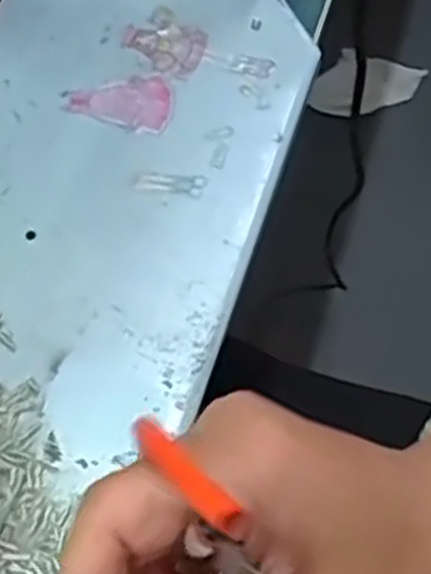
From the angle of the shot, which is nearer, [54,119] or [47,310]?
[47,310]

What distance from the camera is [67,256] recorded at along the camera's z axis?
11.96 inches

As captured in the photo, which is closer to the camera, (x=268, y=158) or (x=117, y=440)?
(x=117, y=440)

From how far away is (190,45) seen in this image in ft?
1.134

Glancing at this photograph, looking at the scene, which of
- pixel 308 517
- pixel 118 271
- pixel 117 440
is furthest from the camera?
pixel 118 271

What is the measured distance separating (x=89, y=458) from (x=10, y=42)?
0.613 feet

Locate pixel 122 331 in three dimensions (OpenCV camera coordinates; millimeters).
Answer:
(-34, 16, 291)

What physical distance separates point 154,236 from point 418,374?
1127mm

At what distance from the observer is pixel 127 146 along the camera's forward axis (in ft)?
1.057

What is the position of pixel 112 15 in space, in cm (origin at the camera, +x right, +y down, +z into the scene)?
(-4.6, -12.1, 34.9)

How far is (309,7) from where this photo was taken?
1.361 feet

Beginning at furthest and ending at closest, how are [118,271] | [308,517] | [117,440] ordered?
[118,271] > [117,440] > [308,517]

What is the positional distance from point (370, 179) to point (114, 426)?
1120 mm

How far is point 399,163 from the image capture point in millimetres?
1327

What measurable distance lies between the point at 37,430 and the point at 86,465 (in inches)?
0.84

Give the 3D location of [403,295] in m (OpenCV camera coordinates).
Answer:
(0.310, 0.013, 1.356)

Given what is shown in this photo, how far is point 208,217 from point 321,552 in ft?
0.500

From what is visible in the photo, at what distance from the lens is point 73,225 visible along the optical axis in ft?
1.014

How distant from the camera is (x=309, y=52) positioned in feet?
1.123

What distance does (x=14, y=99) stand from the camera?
331mm

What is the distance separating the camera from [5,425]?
27.3 centimetres

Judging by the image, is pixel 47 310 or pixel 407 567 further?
pixel 47 310

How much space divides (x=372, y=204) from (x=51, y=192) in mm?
1074
